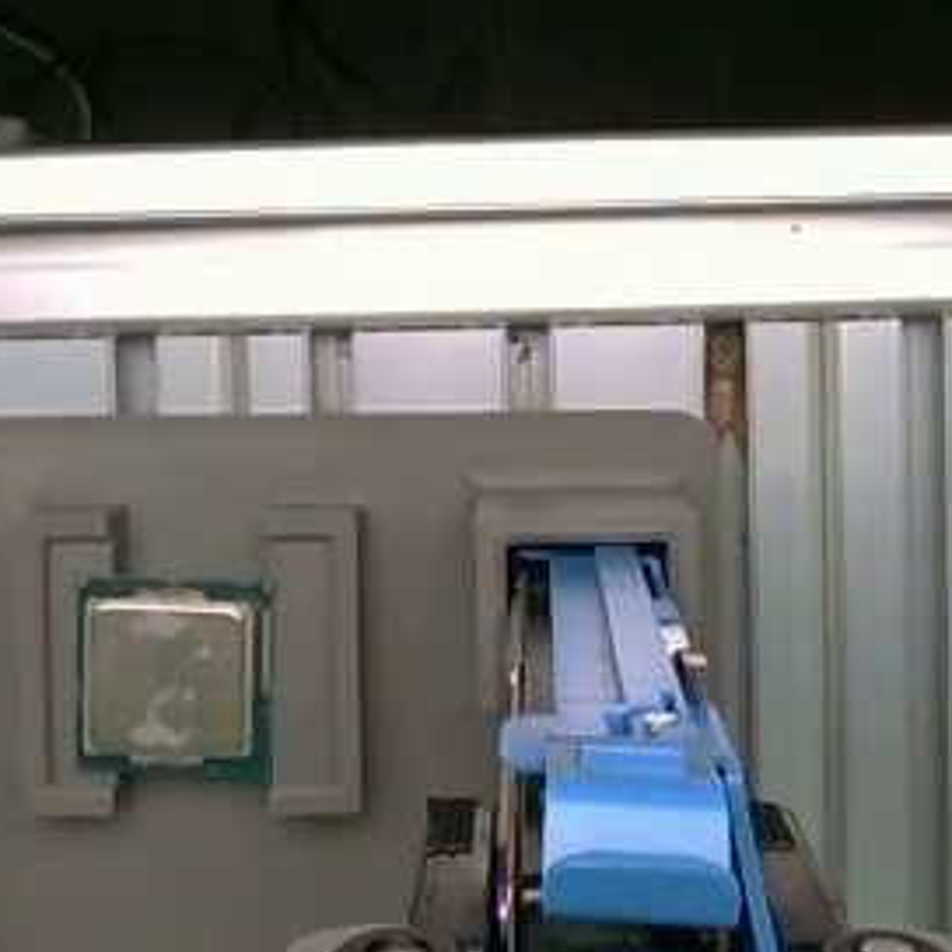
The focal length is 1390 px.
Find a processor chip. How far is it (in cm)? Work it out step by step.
Location: (173, 687)
Opposite edges: (77, 676), (266, 681)
Size in pixels = sqrt((266 - 77)**2 + (681 - 676)**2) = 189 px
Physical size ~ 3.6 cm
Distance from the camera = focal length * physical size / size in pixels = 1390 * 3.6 / 189 = 26.5 cm
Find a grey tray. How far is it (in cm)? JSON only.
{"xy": [365, 463], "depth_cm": 27.4}
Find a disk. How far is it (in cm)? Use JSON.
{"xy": [628, 771], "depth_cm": 12.9}
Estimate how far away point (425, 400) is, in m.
0.28
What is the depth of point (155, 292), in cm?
28.2
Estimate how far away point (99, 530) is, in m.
0.27
